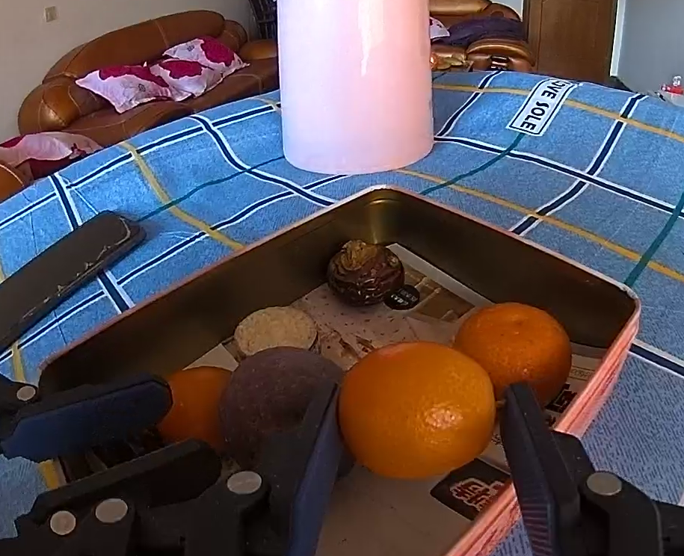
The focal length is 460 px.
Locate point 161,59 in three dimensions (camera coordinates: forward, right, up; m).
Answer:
(2.490, -1.176, 1.336)

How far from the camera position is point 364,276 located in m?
0.219

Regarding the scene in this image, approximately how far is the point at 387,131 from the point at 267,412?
27.9cm

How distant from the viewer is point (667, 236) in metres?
0.254

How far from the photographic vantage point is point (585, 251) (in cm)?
24.9

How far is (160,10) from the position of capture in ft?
9.291

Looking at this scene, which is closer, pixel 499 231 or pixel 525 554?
pixel 525 554

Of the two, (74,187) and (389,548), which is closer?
(389,548)

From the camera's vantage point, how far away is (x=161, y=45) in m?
2.524

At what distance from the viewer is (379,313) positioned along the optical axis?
0.227 metres

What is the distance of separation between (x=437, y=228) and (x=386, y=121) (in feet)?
0.527

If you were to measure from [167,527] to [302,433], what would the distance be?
0.037 m

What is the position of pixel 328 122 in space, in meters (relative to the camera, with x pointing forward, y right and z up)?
(0.351, -0.013, 0.123)

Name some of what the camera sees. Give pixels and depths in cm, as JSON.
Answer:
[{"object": "pink kettle", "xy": [355, 45], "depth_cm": 31.4}, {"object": "black phone", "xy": [55, 276], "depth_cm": 27.7}, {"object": "metal tray", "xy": [602, 300], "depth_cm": 16.1}, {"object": "large orange", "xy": [418, 408], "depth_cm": 9.9}]

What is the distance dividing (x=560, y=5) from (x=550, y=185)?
420.1 centimetres

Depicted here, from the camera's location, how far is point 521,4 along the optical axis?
3368 millimetres

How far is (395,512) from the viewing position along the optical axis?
0.142 meters

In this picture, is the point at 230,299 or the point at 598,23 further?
the point at 598,23
